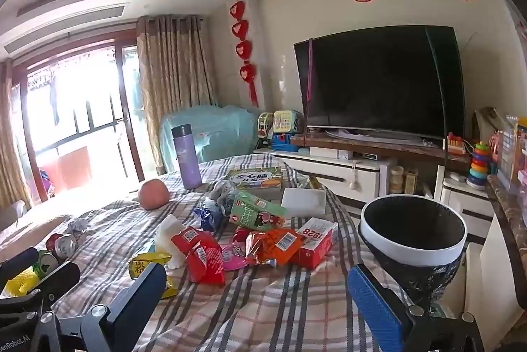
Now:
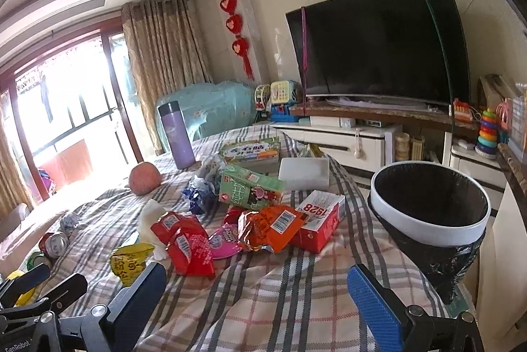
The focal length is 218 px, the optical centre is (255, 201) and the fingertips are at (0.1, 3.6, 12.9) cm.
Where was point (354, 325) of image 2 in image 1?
[343, 326]
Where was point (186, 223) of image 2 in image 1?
[205, 238]
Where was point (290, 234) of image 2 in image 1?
[291, 252]
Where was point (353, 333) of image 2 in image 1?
[342, 331]
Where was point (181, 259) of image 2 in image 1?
[198, 268]
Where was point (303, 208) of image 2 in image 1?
[302, 232]
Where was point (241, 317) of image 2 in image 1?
[248, 317]
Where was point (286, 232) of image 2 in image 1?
[288, 250]
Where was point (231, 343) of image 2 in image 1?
[240, 337]
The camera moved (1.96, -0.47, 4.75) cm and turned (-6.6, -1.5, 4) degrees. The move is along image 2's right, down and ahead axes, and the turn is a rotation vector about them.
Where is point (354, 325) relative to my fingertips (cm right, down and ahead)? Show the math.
Match in image 1: (343, 326)
Lens distortion: large, but it mostly cancels out here
With the camera's turn undone = (343, 326) rotated by (6.6, 1.5, -4) degrees = (352, 290)
Parallax in y = 290 − 325 = -35 px
Pixels from centre = 290 − 201 = 89 px
Depth = (focal length × move down − pixels from centre × move ahead) / parallax = (218 × (-0.47) − 89 × 4.75) / (-35) = (-102.46 − 422.75) / (-35) = -525.21 / (-35) = 15.0 cm
Right of the camera ≈ 8.4 cm
Down from the camera ≈ 10.7 cm
Offset = (right, down, depth) − fingertips = (8.4, 10.7, 15.0) − (0.1, 3.6, 12.9) = (8.3, 7.1, 2.1) cm
Between the fingers? no
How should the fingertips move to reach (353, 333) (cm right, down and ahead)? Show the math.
Match in image 1: (342, 331)
Lens distortion: large, but it mostly cancels out here
With the camera's turn undone = (342, 331) rotated by (6.6, 1.5, -4) degrees = (351, 294)
Parallax in y = 294 − 333 = -39 px
Pixels from centre = 294 − 201 = 93 px
Depth = (focal length × move down − pixels from centre × move ahead) / parallax = (218 × (-0.47) − 93 × 4.75) / (-39) = (-102.46 − 441.75) / (-39) = -544.21 / (-39) = 14.0 cm
Right of the camera ≈ 8.0 cm
Down from the camera ≈ 10.7 cm
Offset = (right, down, depth) − fingertips = (8.0, 10.7, 14.0) − (0.1, 3.6, 12.9) = (7.9, 7.1, 1.1) cm
Between the fingers? no
